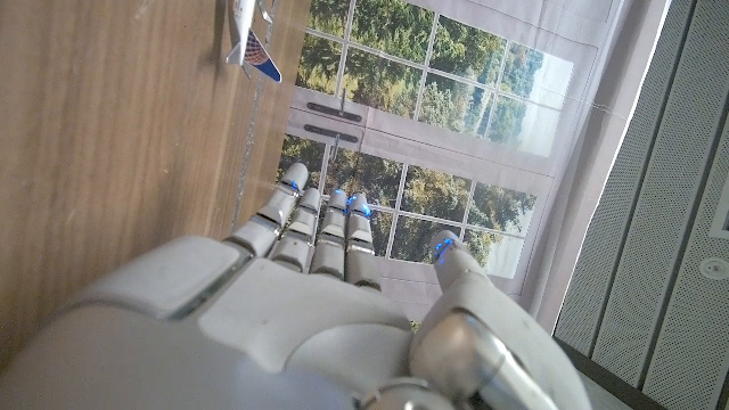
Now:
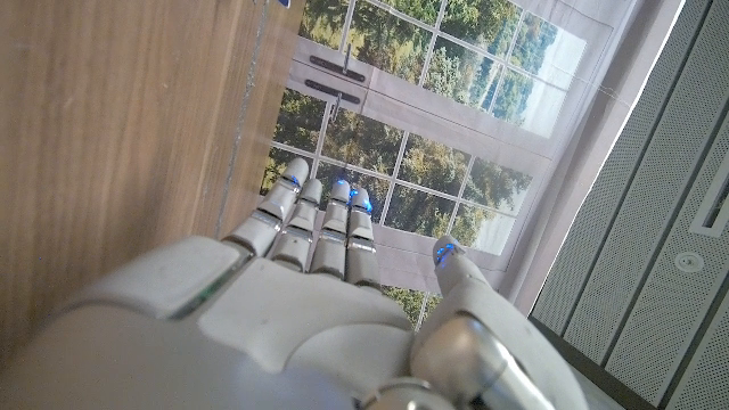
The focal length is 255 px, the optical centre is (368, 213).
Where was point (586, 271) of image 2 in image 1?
[606, 285]
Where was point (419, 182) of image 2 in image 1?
[423, 212]
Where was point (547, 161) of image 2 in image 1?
[549, 179]
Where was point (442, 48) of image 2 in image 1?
[433, 83]
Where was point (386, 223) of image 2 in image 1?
[392, 256]
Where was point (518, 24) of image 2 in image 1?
[505, 54]
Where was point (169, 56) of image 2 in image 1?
[168, 145]
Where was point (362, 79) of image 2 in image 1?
[359, 119]
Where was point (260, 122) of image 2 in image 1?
[262, 169]
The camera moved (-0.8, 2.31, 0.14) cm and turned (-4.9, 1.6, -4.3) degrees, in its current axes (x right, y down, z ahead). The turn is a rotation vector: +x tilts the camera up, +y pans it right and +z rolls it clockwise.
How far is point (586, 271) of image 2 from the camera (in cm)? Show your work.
In image 1: (606, 285)
Lens distortion: small
With the camera's turn undone = (606, 285) rotated by (4.9, -1.6, 4.3) degrees = (583, 277)
Parallax in y = 277 − 271 = 6 px, too small to triangulate
Depth by eye ≈ 124.6 cm
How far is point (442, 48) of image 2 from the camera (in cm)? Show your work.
In image 1: (433, 83)
Lens distortion: small, but non-square pixels can throw off triangulation
Depth by eye ≈ 58.2 cm
